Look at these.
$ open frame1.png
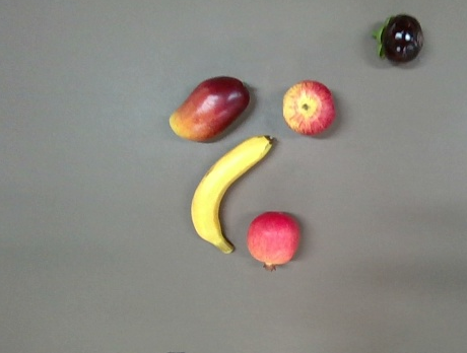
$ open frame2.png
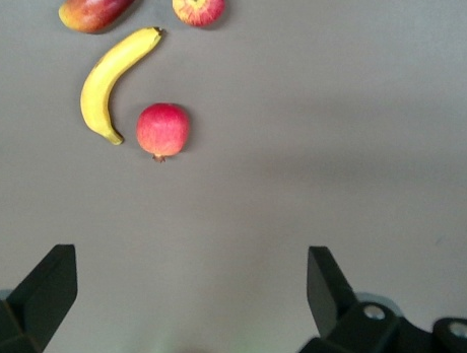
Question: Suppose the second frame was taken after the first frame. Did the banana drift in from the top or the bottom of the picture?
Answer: the bottom

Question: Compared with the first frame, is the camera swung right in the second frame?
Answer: yes

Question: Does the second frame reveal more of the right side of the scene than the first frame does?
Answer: yes

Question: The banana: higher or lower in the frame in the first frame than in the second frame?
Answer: lower

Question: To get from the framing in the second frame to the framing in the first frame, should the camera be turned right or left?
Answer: left

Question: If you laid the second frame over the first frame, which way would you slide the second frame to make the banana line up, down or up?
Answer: down

